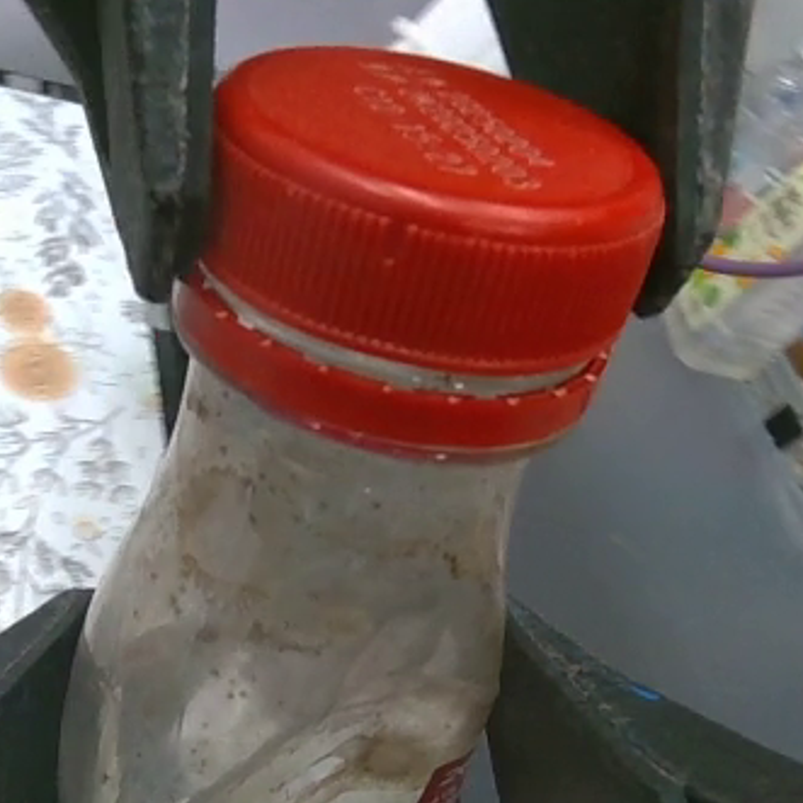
* **the red cap at x=430, y=214 depth:** 69 millimetres
* **required jaw opening for the red cap at x=430, y=214:** 35 millimetres
